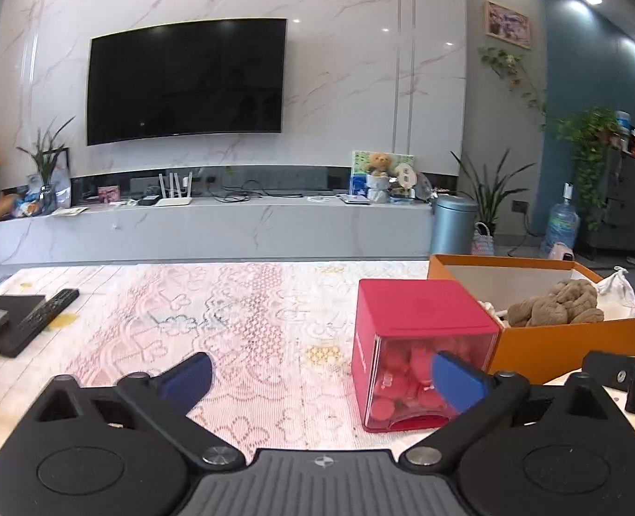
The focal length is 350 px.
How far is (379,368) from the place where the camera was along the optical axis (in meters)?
0.281

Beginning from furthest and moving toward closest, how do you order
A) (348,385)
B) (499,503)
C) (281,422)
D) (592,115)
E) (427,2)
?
(592,115) → (427,2) → (348,385) → (281,422) → (499,503)

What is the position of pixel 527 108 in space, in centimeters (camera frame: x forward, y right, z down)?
(200.2, 150.7, -109.8)

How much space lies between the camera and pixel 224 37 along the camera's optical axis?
5.187ft

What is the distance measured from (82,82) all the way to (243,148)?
47.09 inches

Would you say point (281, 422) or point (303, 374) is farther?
point (303, 374)

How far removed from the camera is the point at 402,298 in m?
0.326

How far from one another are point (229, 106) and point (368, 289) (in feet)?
5.646

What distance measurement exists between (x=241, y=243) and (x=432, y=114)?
1405mm

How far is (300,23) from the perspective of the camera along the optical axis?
1689 millimetres

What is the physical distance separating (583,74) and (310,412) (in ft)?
10.407

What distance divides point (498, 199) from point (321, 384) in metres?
2.065

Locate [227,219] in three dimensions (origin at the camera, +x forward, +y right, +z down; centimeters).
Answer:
(179.9, -48.0, -20.8)

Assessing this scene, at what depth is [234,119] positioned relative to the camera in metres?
1.766

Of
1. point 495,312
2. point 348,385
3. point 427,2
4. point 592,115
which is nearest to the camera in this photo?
point 348,385

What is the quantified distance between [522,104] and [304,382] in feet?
8.267

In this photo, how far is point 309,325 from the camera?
0.492 m

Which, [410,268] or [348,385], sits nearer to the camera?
[348,385]

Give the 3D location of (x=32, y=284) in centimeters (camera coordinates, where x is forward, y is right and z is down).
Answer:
(55.3, -61.0, 4.9)

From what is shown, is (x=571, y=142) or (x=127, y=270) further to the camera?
(x=571, y=142)

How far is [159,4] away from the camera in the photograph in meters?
1.519

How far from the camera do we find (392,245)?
1966 mm

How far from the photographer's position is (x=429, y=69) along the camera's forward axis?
1864 mm
